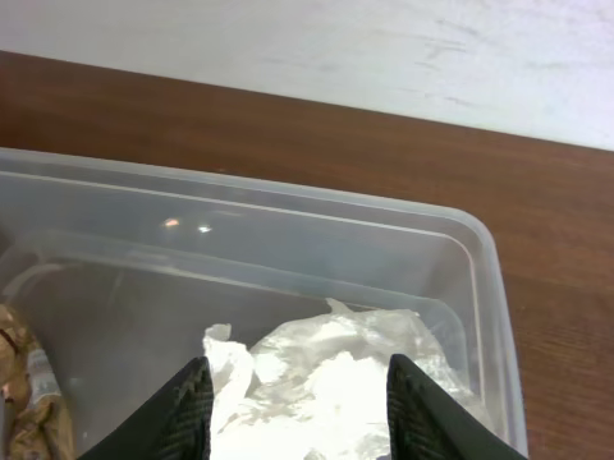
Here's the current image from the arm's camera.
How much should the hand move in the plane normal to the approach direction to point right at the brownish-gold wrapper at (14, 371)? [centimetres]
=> left by 17.1 and down by 11.1
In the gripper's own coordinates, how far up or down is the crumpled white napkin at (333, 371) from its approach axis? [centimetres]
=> down by 7.3
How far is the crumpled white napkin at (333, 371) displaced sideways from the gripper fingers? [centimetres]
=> right by 1.5
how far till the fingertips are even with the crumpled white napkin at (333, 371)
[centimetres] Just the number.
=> 7.5
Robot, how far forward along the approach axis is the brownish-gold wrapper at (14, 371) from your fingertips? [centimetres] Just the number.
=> 11.2
